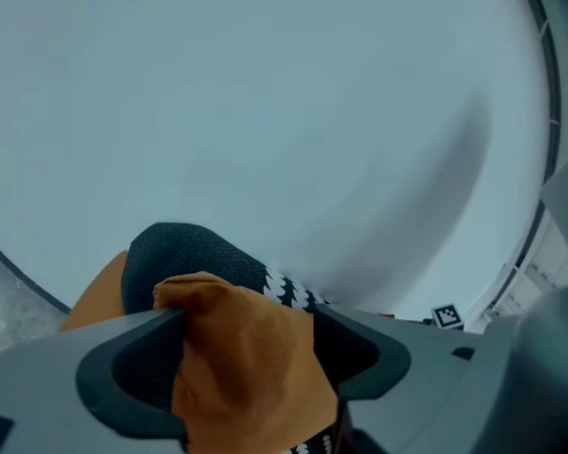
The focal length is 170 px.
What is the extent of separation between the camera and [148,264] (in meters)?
0.188

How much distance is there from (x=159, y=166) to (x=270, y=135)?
15.0 centimetres

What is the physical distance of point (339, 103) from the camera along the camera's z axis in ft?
0.655

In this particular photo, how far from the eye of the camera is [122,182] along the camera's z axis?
0.175 metres

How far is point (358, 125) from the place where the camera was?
0.220m

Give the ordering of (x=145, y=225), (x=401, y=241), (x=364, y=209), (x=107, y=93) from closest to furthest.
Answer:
(x=107, y=93) < (x=145, y=225) < (x=364, y=209) < (x=401, y=241)

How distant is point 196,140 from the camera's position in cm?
18.1

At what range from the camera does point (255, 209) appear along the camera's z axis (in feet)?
0.809

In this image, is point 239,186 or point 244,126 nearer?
point 244,126

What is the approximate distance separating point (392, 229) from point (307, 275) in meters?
0.195

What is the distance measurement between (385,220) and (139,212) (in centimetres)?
42.2

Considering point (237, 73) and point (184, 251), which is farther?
point (184, 251)

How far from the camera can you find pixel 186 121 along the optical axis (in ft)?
0.546

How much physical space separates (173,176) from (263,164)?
0.122 metres

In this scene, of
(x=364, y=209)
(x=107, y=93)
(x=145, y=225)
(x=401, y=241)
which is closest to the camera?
(x=107, y=93)

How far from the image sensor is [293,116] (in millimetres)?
197

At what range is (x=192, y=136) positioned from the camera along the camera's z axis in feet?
0.583

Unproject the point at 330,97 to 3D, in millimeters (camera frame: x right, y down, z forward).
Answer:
(65, -164, 193)

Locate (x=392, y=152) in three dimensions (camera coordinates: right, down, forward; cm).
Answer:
(17.6, -11.5, 25.3)

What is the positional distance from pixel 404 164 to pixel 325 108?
17.3 cm

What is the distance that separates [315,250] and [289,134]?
197mm

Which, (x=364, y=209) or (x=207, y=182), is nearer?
(x=207, y=182)

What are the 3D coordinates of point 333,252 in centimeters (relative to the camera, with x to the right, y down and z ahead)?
(9.3, 4.8, 32.8)
